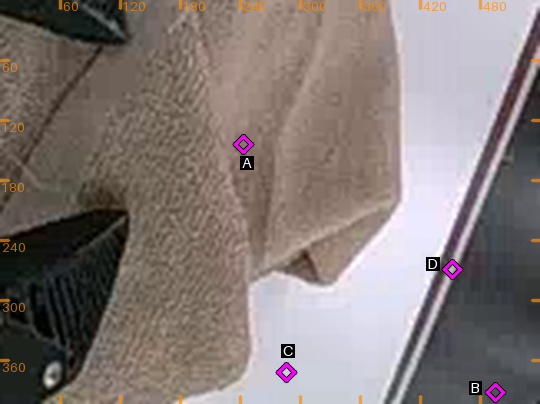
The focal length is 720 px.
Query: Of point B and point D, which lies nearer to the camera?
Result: point D
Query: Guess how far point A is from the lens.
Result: roughly 320 millimeters
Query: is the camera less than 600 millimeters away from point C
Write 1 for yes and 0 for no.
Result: 1
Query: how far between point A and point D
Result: roughly 2882 millimeters
